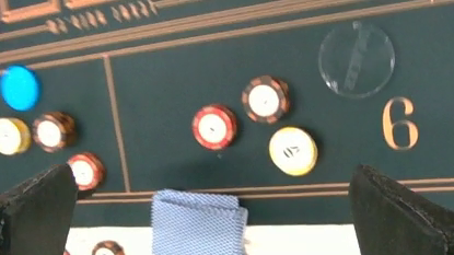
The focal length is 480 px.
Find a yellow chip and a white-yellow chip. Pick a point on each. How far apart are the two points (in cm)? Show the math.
Yellow chip: pixel (293, 149), depth ~ 42.5 cm
White-yellow chip: pixel (10, 134), depth ~ 54.1 cm
Offset across the image ~ 30.8 cm
Depth offset = 54.1 - 42.5 = 11.6 cm
Distance = sqrt(offset across the image**2 + depth offset**2) = sqrt(30.8**2 + 11.6**2) = 32.9 cm
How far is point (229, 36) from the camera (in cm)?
45.1
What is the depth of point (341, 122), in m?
0.43
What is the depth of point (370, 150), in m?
0.42
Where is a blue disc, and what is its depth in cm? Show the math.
Position in the image: (20, 87)
Edge pixels: (20, 66), (20, 111)
Apparent span = 111 - 66 = 45 px
Real span ~ 5.1 cm
Distance = focal length * real span / apparent span = 480 * 5.1 / 45 = 54.4 cm
